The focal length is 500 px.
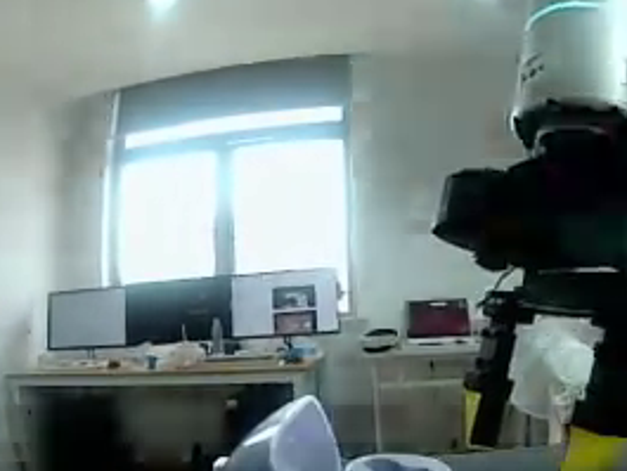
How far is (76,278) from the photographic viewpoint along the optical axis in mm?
3026

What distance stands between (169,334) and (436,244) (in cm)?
157.0

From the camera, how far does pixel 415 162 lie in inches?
114.48

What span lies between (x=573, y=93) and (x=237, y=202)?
2936 millimetres

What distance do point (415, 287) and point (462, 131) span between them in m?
1.00

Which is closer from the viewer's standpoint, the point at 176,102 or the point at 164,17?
the point at 164,17

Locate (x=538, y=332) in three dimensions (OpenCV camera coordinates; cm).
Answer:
(54.2, 22.4, 110.2)

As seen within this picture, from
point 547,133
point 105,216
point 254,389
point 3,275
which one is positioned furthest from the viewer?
point 105,216

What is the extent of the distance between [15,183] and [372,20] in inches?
88.30

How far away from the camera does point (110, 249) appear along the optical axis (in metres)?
3.13

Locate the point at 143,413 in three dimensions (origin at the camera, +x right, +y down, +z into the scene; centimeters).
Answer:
(-107.0, 102.0, 277.9)

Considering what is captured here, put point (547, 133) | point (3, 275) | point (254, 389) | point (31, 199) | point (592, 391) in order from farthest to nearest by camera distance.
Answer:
point (31, 199)
point (3, 275)
point (254, 389)
point (547, 133)
point (592, 391)

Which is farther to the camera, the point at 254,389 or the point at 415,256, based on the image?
the point at 415,256

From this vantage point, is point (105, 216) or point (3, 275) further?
point (105, 216)

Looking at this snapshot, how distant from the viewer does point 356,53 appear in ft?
9.80

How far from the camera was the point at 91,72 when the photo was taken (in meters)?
2.87

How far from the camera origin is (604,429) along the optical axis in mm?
182

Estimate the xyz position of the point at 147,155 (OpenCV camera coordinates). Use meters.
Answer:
(-1.126, -0.577, 3.245)

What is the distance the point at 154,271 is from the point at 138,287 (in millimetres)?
473

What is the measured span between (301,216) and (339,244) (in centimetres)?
29.2

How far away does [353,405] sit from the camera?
2.54 metres

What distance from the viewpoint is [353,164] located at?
2961 millimetres

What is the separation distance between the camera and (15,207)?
8.475 ft
